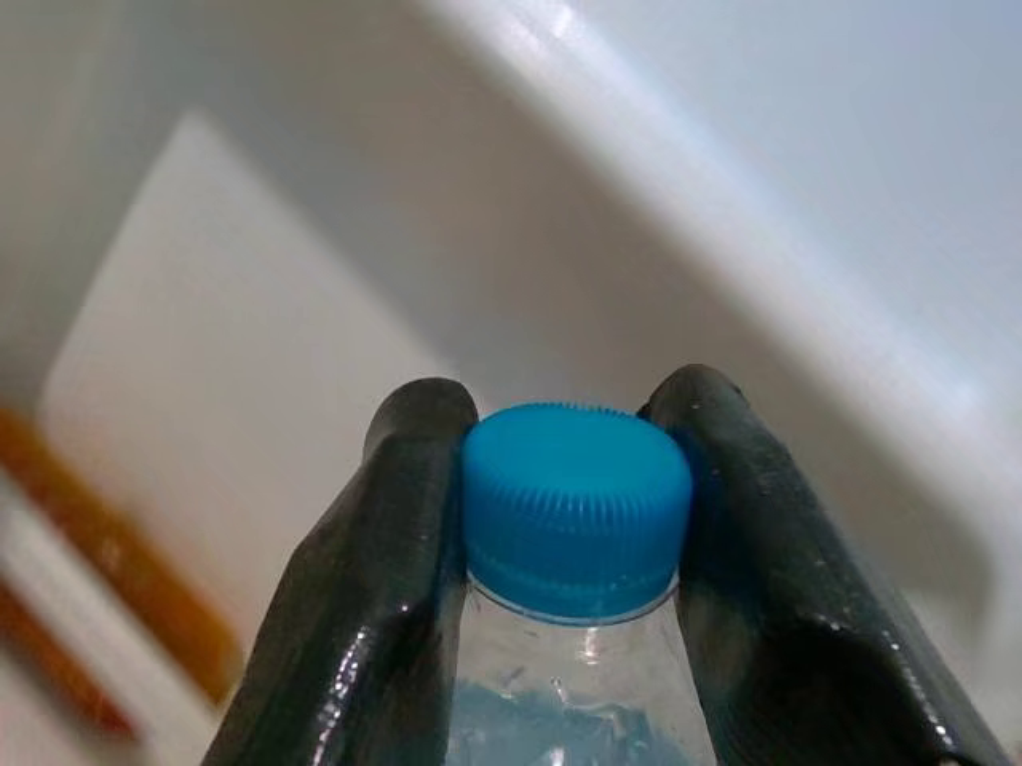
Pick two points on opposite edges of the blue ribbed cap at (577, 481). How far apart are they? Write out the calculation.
True size ≈ 2.6 cm
Opposite edges: (577, 407), (577, 618)
Size in the image = 618 - 407 = 211 px
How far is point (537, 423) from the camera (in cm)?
8.0
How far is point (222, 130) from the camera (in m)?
0.246
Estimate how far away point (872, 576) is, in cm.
5.9
